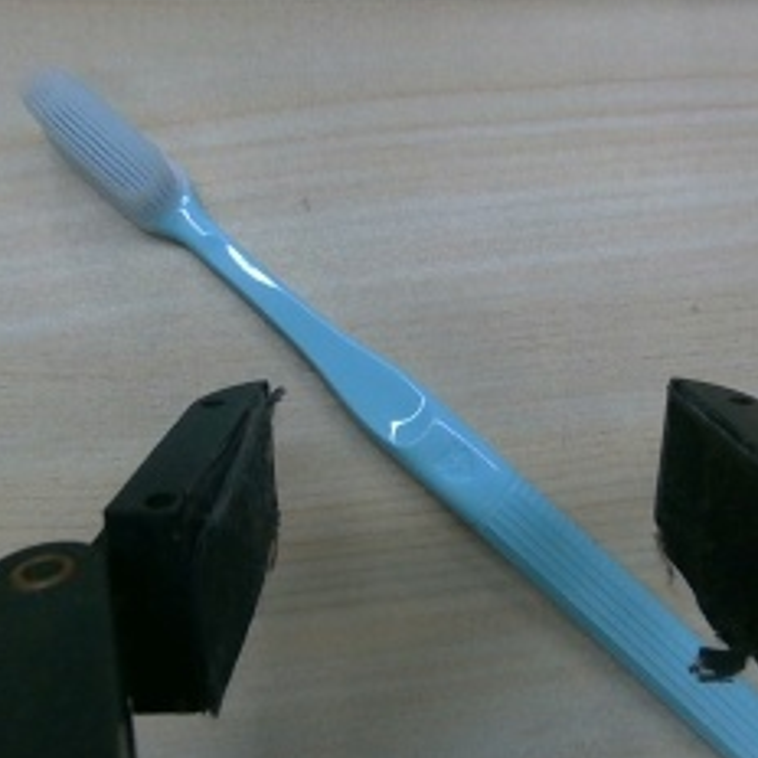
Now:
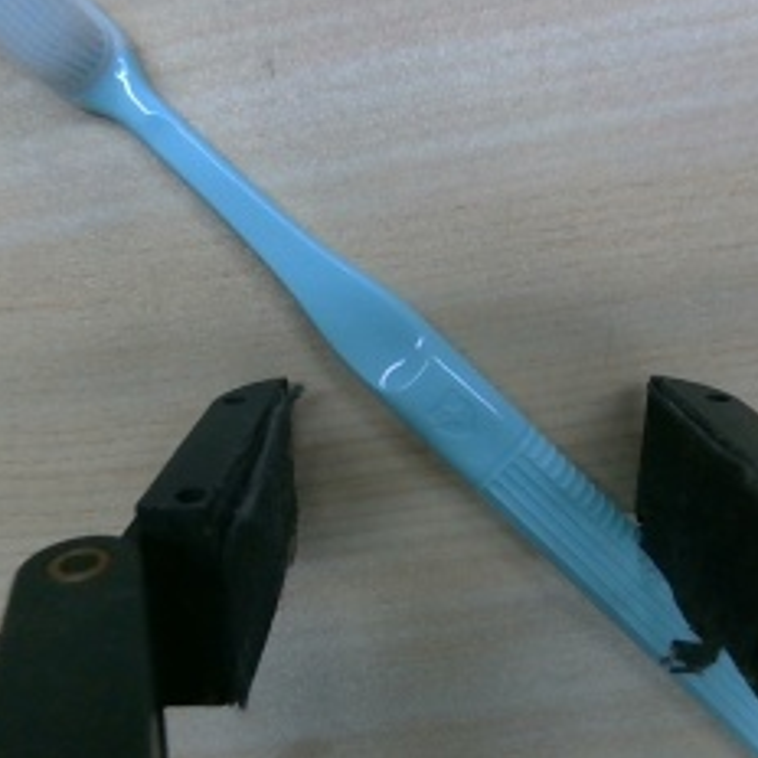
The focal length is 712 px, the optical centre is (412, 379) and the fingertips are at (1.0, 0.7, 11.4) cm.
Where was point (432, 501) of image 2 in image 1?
[429, 558]
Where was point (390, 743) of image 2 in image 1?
out of view
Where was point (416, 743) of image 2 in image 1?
out of view
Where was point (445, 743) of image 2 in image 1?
out of view
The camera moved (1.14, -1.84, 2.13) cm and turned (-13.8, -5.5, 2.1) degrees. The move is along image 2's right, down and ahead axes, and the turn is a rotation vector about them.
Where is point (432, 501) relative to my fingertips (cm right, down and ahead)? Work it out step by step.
Match in image 1: (429, 558)
Lens distortion: small
With the camera's turn undone = (429, 558) rotated by (13.8, 5.5, -2.1) degrees = (500, 381)
Shift in y = 381 - 501 = -120 px
Pixels from centre = 381 - 379 = 2 px
Depth = (focal length * move down - pixels from centre * move ahead) / shift = (712 * (-1.84) - 2 * 2.13) / (-120) = (-1310.08 - 4.26) / (-120) = -1314.34 / (-120) = 11.0 cm
Right of the camera = (x - centre x) * depth / focal length = (432 - 412) * 11.0 / 712 = 0.3 cm
Down from the camera = (y - centre y) * depth / focal length = (501 - 379) * 11.0 / 712 = 1.9 cm
From the fingertips = (right, down, depth) - fingertips = (0.3, 1.9, 11.0) - (1.0, 0.7, 11.4) = (-0.7, 1.2, -0.4) cm
Is that point where the fingertips would close? yes
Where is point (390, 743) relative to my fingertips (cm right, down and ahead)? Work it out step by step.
Match in image 1: out of view, so can't triangulate
Depth: about 11.9 cm
Right of the camera = (x - centre x) * depth / focal length = (390 - 412) * 11.9 / 712 = -0.4 cm
Down from the camera = (y - centre y) * depth / focal length = (743 - 379) * 11.9 / 712 = 6.1 cm
From the fingertips = (right, down, depth) - fingertips = (-0.4, 6.1, 11.9) - (1.0, 0.7, 11.4) = (-1.4, 5.4, 0.5) cm
Is that point where the fingertips would close? no
